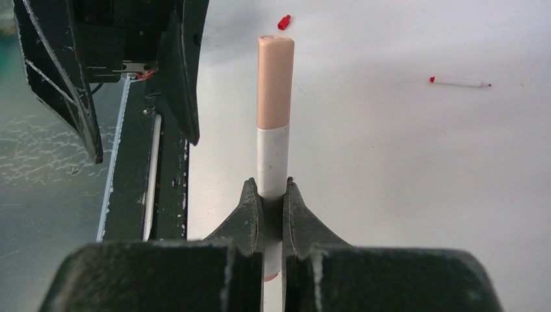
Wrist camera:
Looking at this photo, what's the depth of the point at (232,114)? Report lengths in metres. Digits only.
0.466
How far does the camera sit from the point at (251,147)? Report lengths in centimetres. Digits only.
43.2
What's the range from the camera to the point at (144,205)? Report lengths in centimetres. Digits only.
40.6
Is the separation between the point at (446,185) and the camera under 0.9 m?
yep
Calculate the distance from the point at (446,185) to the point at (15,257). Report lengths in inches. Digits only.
23.7
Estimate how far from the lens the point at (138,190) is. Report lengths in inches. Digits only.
16.4
